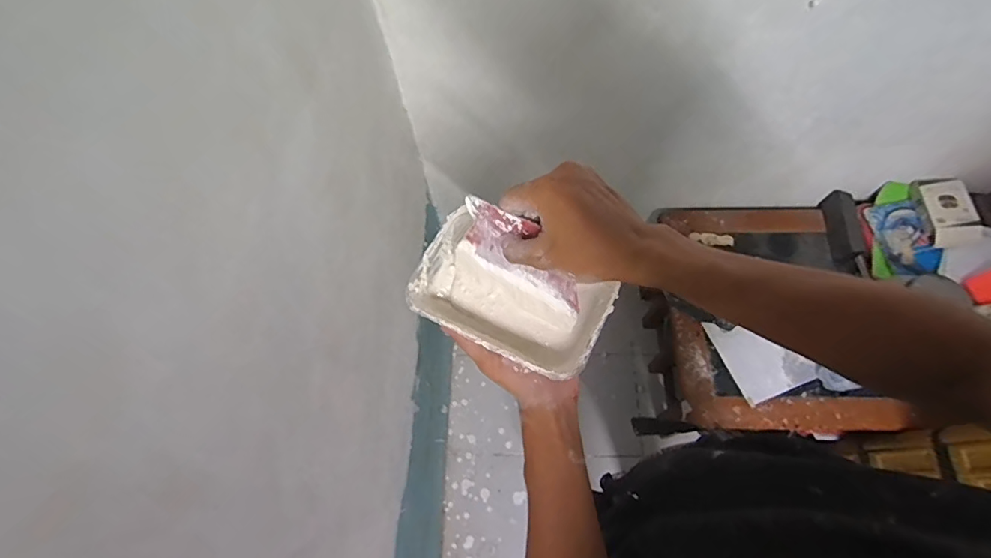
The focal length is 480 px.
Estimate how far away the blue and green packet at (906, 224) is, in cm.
111.9
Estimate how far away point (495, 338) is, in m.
0.415
